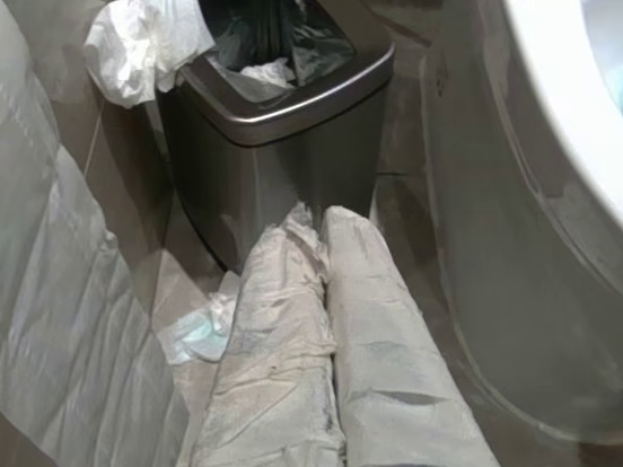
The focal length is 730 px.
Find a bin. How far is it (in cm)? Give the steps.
Pixel: (277, 151)
Edge pixels: (162, 128), (393, 51)
Size in the image = √((393 - 162)² + (128 - 51)²) = 243 px
Actual size ≈ 23.1 cm
Distance = focal length · actual size / size in the image = 730 · 23.1 / 243 = 69.4 cm
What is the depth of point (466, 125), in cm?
75.8
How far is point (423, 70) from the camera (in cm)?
101.6
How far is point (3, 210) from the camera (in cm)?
22.6
